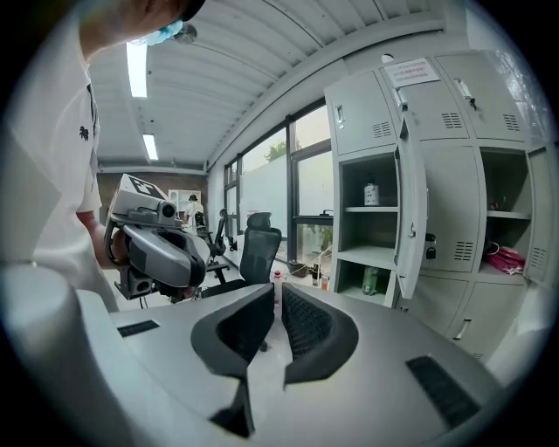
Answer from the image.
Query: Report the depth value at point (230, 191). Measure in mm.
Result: Around 3450 millimetres.
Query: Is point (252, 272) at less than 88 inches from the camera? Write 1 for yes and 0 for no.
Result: 1
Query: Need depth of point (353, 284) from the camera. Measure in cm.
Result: Close to 66.3 centimetres.
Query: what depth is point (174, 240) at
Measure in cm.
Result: I'd say 14.4 centimetres.
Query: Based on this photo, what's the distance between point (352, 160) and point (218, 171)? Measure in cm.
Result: About 389.3 centimetres.
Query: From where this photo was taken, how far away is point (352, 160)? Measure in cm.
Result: Approximately 51.6 centimetres.
